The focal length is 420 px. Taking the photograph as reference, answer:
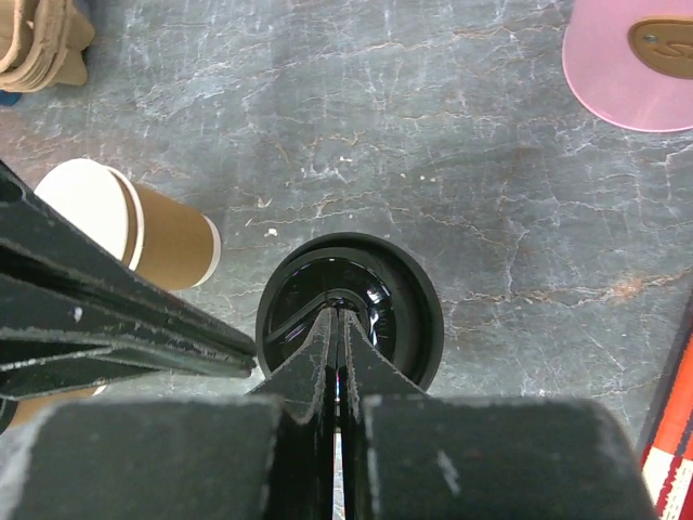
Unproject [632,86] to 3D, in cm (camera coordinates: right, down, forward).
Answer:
(13.8, -8.4, 20.0)

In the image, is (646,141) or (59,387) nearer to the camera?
(59,387)

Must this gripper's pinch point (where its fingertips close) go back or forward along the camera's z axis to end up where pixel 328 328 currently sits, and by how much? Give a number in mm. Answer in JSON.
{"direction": "back", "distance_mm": 26}

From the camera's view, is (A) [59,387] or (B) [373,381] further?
(A) [59,387]

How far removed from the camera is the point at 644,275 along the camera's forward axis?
0.759 ft

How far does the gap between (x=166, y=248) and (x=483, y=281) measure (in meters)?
0.20

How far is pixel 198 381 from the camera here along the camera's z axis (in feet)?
1.10

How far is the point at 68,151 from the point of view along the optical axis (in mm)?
412

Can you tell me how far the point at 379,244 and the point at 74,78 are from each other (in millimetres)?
378

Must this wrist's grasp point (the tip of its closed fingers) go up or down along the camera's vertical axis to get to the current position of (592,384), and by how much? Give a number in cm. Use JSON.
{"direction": "down", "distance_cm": 4.9}

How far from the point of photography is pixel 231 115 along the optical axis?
343mm

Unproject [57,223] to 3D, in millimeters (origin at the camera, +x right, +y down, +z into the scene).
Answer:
(-72, -9, 105)

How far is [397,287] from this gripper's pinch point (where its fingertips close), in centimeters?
3.6

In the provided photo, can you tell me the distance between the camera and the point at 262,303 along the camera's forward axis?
196mm

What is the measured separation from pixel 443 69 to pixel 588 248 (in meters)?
0.15

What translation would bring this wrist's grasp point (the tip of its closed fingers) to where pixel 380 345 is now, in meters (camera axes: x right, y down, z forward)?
(0.017, 0.014, 0.027)

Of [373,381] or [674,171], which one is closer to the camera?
[373,381]

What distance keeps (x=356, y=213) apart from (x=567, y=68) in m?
0.16

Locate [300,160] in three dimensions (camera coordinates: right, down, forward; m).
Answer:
(-0.033, -0.075, 0.317)

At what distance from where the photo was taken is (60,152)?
41.7 cm

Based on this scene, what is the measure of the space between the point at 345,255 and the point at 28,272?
0.11 metres

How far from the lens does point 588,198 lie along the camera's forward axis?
0.24 meters

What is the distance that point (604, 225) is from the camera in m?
0.24

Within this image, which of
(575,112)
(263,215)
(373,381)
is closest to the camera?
(373,381)

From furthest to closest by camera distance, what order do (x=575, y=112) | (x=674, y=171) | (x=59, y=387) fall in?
1. (x=575, y=112)
2. (x=674, y=171)
3. (x=59, y=387)

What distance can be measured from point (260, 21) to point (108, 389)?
0.34 m

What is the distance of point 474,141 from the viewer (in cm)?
27.1
